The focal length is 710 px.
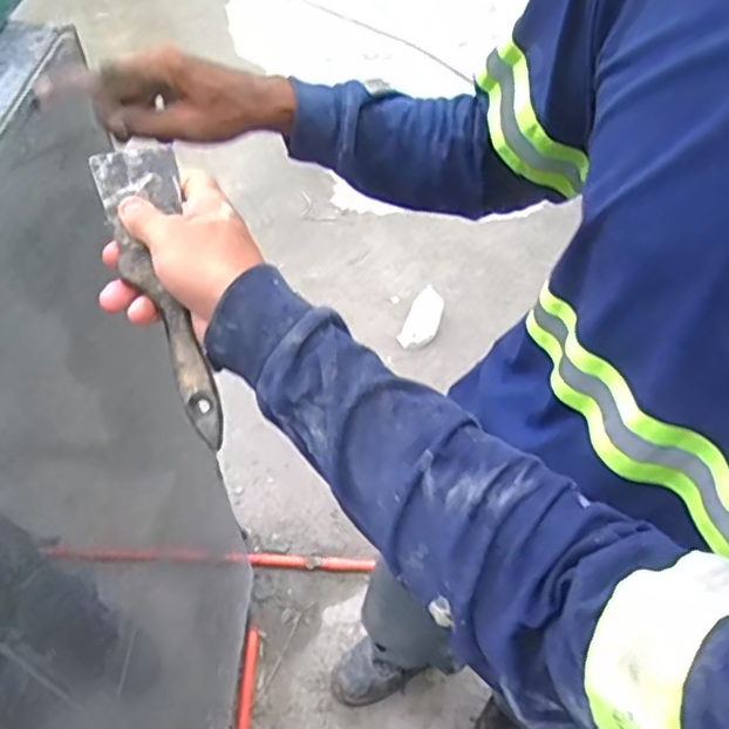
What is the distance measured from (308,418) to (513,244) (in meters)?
1.728

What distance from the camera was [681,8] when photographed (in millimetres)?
368

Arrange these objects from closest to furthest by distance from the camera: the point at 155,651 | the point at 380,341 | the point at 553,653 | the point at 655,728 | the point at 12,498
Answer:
the point at 655,728 < the point at 553,653 < the point at 155,651 < the point at 12,498 < the point at 380,341

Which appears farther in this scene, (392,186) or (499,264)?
(499,264)

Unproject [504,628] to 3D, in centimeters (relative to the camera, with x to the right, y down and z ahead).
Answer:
(6.6, 12.4, 33.3)

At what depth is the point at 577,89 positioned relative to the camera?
49.7 centimetres

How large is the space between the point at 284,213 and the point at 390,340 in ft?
1.791

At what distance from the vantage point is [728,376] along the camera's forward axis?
0.379 m

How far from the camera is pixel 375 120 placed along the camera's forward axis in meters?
0.586

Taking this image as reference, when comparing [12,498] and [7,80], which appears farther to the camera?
[12,498]

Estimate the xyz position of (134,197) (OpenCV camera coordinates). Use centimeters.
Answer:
(-14.2, -10.3, 43.5)

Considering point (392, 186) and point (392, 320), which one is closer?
point (392, 186)

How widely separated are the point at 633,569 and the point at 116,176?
37.1cm

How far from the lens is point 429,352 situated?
187.0 cm

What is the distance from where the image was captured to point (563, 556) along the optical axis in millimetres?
335

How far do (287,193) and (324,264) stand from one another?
0.763 feet

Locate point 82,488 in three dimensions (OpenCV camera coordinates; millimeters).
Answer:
(-644, 283, 1618)

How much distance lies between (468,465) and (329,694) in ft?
3.696

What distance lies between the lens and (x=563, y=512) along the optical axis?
1.140 feet

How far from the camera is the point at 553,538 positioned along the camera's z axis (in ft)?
1.116

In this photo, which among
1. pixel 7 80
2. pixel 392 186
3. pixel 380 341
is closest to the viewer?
pixel 7 80

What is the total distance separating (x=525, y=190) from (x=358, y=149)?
0.153 meters

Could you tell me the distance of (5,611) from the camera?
49.0 centimetres
